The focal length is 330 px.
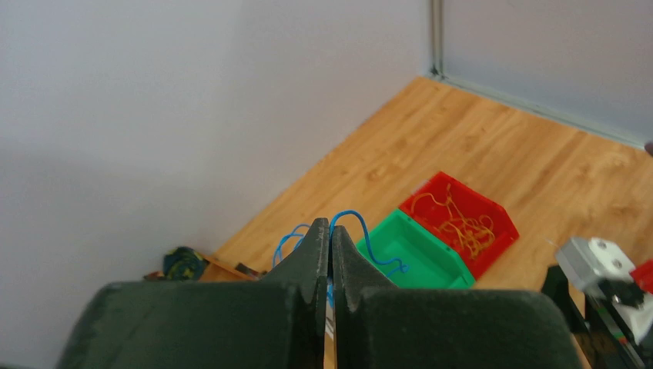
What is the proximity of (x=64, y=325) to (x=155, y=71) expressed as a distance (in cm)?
50.5

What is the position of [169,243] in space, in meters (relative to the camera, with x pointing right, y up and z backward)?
(-0.340, -0.115, -0.687)

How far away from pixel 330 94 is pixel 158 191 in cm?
43.2

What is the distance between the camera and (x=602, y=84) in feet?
2.327

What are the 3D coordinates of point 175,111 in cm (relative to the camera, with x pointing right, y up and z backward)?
(-27.2, 13.2, -57.1)

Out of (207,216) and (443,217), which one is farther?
(207,216)

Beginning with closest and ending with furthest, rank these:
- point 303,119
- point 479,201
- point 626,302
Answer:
point 626,302 < point 479,201 < point 303,119

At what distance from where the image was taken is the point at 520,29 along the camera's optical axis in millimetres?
760

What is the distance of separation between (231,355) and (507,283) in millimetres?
645

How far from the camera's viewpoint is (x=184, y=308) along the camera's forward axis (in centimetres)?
3.3

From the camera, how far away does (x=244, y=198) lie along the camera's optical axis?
2.513 ft

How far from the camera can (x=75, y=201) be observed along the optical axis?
531 mm

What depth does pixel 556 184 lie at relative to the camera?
664 millimetres

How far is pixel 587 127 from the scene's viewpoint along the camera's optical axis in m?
0.766

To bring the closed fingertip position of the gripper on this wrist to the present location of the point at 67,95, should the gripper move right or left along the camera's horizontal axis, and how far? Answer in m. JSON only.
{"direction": "left", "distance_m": 0.370}

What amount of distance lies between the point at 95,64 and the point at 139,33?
0.075 m

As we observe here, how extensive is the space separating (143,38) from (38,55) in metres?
0.128

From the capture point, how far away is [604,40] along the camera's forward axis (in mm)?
656

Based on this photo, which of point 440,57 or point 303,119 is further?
point 440,57

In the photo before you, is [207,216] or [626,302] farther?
[207,216]

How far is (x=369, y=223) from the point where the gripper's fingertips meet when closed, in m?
0.580

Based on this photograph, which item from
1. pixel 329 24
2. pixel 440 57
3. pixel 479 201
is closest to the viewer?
pixel 479 201

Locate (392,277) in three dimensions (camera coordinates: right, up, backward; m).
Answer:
(0.114, -0.171, -0.631)

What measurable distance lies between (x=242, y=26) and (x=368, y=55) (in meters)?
0.347

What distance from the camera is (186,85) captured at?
56.3 centimetres

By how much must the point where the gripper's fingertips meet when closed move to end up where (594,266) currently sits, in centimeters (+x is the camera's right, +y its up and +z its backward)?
(20.2, -4.2, -10.3)

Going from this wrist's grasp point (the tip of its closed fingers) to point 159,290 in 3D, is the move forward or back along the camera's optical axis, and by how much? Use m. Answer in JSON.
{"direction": "back", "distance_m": 0.115}
